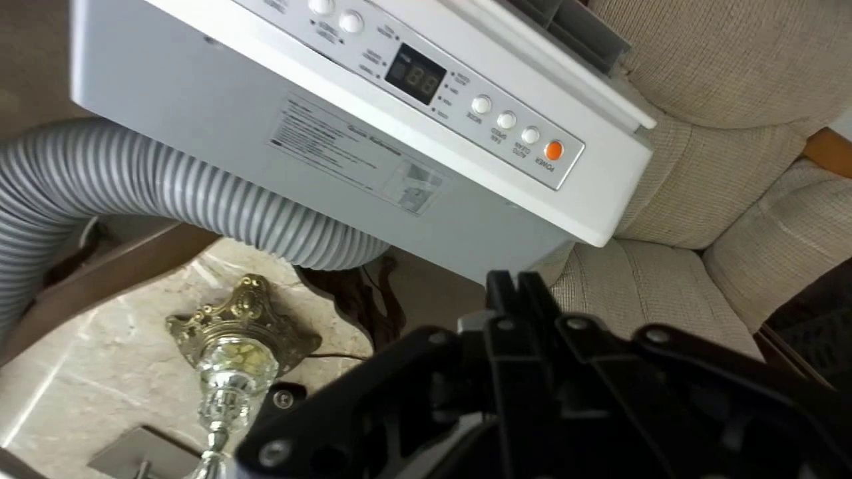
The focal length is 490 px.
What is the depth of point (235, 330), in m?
0.727
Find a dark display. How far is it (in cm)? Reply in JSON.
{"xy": [415, 74], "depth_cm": 36.7}
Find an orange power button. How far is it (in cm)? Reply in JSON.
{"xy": [553, 151], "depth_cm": 41.6}
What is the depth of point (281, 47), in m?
0.339
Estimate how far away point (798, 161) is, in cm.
87.0
